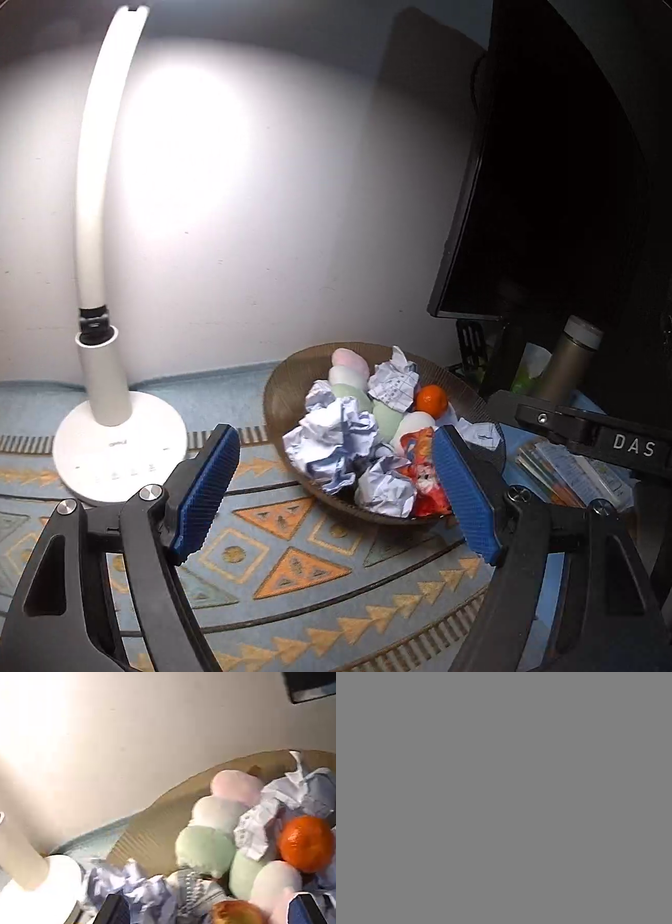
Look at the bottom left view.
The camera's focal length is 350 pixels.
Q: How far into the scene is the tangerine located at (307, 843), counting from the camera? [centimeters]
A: Roughly 22.4 centimeters from the viewpoint.
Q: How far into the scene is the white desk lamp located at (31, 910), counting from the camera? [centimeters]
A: Roughly 38.4 centimeters from the viewpoint.
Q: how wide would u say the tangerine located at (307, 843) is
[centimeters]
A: Around 4.0 centimeters across.
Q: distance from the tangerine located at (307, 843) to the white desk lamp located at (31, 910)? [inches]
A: 13.4 inches or so.
